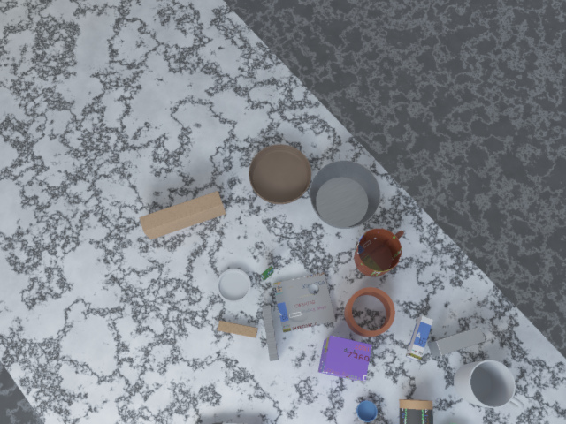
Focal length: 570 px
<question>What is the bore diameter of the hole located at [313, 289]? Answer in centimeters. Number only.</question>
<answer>2.3</answer>
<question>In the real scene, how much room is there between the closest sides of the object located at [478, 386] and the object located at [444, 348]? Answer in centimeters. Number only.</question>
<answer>3.0</answer>
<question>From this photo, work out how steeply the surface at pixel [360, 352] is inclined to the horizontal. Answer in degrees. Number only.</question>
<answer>0</answer>
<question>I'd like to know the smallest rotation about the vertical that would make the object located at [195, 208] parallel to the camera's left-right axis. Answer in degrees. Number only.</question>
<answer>20</answer>
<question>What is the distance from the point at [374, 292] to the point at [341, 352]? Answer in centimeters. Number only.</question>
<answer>18.2</answer>
